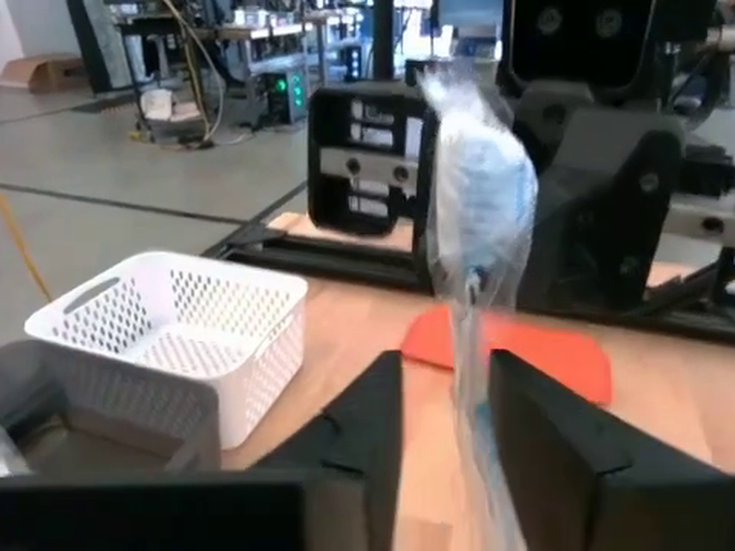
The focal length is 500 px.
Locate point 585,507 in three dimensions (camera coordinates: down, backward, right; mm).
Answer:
(29, -60, 27)

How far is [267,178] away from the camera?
3.523 metres

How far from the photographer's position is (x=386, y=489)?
0.252ft

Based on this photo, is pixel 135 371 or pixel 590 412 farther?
pixel 135 371

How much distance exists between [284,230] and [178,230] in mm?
2312

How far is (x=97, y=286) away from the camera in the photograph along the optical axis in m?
0.460

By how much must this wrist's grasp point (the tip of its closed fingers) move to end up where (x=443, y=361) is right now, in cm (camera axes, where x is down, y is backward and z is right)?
(6.4, -36.8, 5.7)

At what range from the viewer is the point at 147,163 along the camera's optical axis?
3853 mm

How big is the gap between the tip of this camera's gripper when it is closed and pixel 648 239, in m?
0.071

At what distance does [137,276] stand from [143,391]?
0.537ft

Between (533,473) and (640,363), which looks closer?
(533,473)

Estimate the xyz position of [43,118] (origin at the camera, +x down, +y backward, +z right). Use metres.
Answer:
(-1.558, -5.085, -3.207)

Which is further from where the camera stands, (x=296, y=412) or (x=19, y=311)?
(x=19, y=311)

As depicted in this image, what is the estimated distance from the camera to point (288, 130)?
4713 millimetres

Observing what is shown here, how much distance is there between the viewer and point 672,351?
0.486 meters

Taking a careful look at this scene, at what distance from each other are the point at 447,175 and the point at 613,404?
405 mm

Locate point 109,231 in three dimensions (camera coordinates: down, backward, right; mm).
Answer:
(-240, -2806, -1417)

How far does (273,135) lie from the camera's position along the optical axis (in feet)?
14.764

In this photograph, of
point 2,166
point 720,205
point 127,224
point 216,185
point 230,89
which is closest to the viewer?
point 720,205

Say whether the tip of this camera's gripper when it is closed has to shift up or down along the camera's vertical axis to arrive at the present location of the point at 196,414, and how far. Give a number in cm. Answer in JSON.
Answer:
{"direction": "down", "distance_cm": 8.0}

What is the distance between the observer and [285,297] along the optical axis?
46.9cm

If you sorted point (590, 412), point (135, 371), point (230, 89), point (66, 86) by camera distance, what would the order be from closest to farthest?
point (590, 412) → point (135, 371) → point (230, 89) → point (66, 86)

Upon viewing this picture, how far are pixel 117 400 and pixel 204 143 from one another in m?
4.221

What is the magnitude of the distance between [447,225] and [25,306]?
8.278 feet

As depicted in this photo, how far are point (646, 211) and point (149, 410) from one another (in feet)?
1.223

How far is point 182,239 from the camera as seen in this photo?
2.708 m

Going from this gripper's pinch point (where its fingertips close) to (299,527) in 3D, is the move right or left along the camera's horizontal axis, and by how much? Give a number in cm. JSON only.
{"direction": "left", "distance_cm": 2.2}
